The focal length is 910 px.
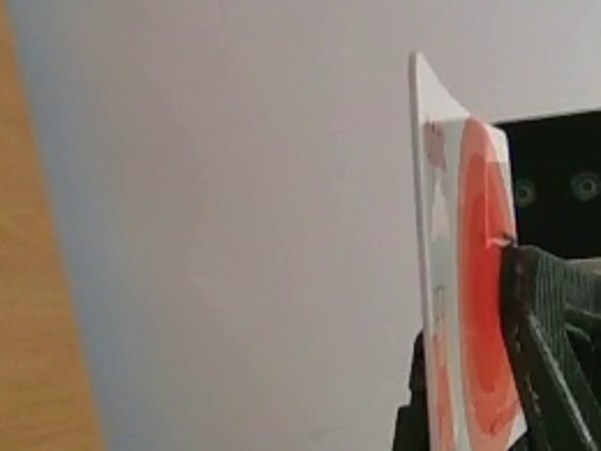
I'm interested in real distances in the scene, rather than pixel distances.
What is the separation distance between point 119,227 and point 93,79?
0.13 m

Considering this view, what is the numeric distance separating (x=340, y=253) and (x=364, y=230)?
0.03 metres

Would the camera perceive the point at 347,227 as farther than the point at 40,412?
Yes

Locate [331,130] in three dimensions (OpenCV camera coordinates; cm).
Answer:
(2.8, -7.9, 75.8)

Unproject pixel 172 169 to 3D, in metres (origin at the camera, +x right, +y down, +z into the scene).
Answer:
(-0.104, -0.046, 0.778)

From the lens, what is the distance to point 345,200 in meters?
0.75

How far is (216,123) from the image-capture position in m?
0.78

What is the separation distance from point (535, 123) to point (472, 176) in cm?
11.9

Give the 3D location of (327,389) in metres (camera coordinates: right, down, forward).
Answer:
(0.023, 0.132, 0.735)

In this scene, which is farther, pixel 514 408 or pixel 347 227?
pixel 347 227

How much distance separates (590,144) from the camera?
9.40 inches

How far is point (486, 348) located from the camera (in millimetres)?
140

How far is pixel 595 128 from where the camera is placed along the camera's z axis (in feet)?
0.78

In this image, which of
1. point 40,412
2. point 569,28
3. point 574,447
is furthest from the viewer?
point 569,28

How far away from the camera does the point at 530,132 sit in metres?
0.25

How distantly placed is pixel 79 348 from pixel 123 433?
0.284ft

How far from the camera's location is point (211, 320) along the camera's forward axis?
75.7 cm

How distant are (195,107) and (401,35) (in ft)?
0.60

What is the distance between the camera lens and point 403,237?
73.7cm

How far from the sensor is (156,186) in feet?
2.55

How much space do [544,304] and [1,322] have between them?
1.743ft

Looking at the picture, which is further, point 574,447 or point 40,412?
point 40,412

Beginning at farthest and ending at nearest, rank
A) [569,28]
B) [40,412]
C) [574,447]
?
[569,28] → [40,412] → [574,447]
